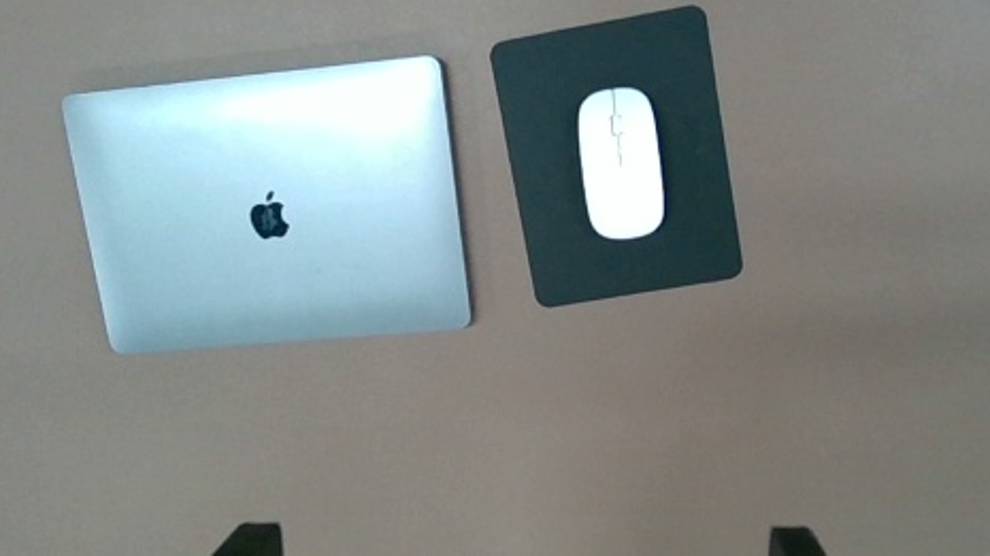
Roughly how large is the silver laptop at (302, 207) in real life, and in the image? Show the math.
Real span ≈ 30.3 cm
Endpoints: (87, 230), (453, 191)
Apparent span = √((453 − 87)² + (230 − 191)²) = 368 px
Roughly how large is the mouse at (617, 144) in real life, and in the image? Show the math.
Real span ≈ 11.5 cm
Endpoints: (611, 87), (629, 240)
Apparent span = √((629 − 611)² + (240 − 87)²) = 154 px
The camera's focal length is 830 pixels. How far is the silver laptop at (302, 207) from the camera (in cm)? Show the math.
Distance from the camera = focal length × real span ÷ apparent span = 830 × 30.3 ÷ 368 = 68.3 cm
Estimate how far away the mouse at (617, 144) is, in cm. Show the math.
Distance from the camera = focal length × real span ÷ apparent span = 830 × 11.5 ÷ 154 = 62.0 cm
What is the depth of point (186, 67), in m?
0.639
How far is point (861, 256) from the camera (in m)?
0.638
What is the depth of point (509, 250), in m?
0.652
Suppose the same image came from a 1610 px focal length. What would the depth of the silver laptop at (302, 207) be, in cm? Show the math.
Distance from the camera = focal length × real span ÷ apparent span = 1610 × 30.3 ÷ 368 = 132.6 cm
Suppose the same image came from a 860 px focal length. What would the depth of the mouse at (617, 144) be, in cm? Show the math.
Distance from the camera = focal length × real span ÷ apparent span = 860 × 11.5 ÷ 154 = 64.2 cm
